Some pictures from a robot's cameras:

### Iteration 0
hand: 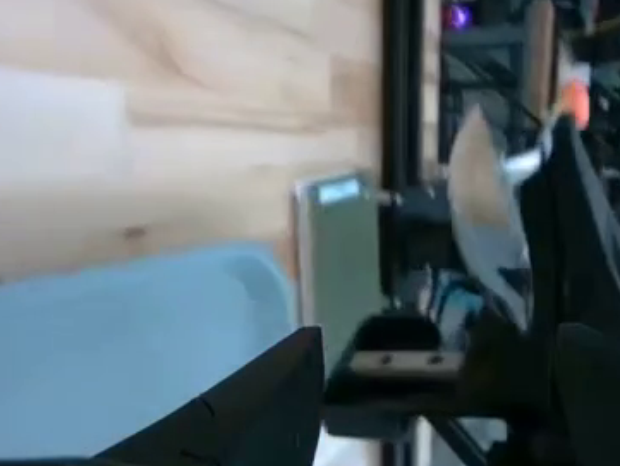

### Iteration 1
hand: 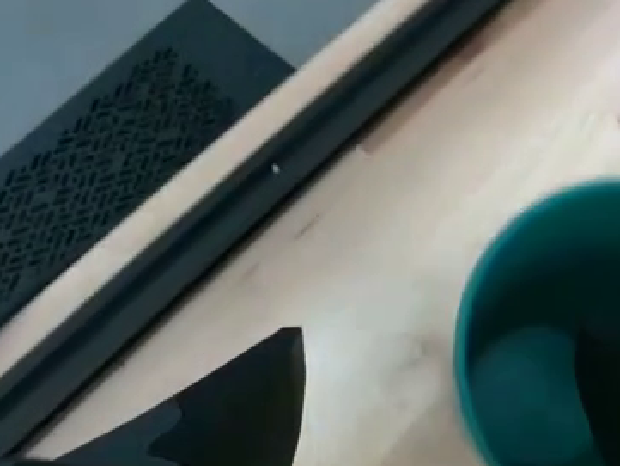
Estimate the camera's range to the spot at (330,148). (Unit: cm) about 23.5 centimetres
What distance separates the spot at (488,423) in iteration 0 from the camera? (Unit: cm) about 16.9 centimetres
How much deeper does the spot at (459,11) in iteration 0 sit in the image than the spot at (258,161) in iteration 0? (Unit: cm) about 195.0 centimetres
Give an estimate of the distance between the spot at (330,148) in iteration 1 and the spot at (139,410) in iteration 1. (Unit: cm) about 12.6 centimetres
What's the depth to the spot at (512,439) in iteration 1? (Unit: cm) about 18.9 centimetres
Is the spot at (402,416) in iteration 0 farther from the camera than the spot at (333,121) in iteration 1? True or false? false
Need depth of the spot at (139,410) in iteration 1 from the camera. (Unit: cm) about 21.5 centimetres
